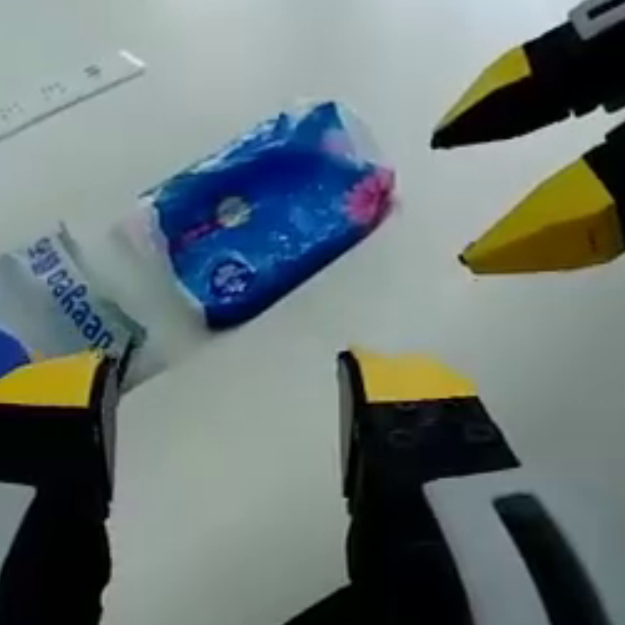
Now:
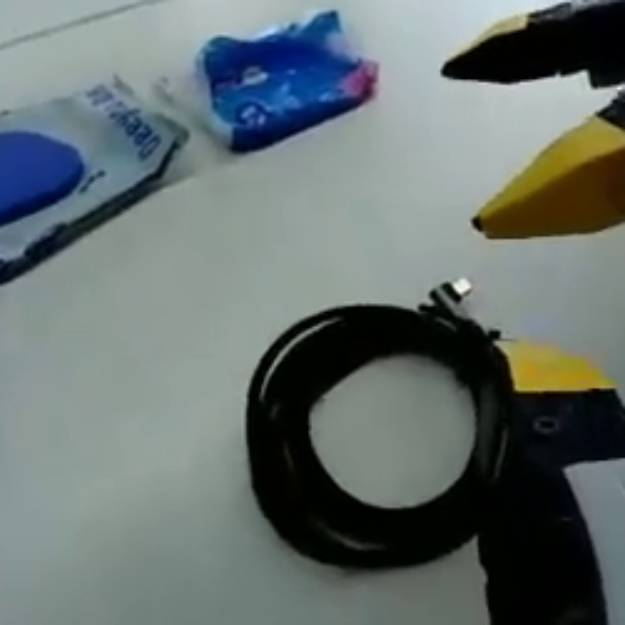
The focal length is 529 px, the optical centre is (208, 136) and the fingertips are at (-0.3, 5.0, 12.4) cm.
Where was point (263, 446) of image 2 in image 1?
out of view
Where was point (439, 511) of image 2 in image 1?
out of view
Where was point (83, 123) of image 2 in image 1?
[26, 300]
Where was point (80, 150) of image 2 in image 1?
[24, 344]
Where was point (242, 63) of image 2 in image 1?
[216, 196]
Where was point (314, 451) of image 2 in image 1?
out of view
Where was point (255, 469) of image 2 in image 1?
out of view
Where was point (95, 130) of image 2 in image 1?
[40, 313]
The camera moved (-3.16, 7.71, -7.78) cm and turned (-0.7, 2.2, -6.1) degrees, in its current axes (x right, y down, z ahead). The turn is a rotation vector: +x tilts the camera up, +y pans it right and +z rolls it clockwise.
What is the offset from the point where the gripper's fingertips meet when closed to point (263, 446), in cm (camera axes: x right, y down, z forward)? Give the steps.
Match in image 1: out of view, so can't triangulate
Depth by eye ≈ 16.1 cm
Right of the camera ≈ 1.9 cm
Down from the camera ≈ 10.8 cm
Offset = (right, down, depth) - fingertips = (1.9, 10.8, 16.1) - (-0.3, 5.0, 12.4) = (2.2, 5.8, 3.7) cm
If I closed now, would that point be between the fingertips? no
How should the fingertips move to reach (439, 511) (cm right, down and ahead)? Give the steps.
Match in image 1: out of view, so can't triangulate
Depth by eye ≈ 13.5 cm
Right of the camera ≈ 7.9 cm
Down from the camera ≈ 12.9 cm
Offset = (right, down, depth) - fingertips = (7.9, 12.9, 13.5) - (-0.3, 5.0, 12.4) = (8.2, 7.9, 1.1) cm
If I closed now, would that point be between the fingertips? no
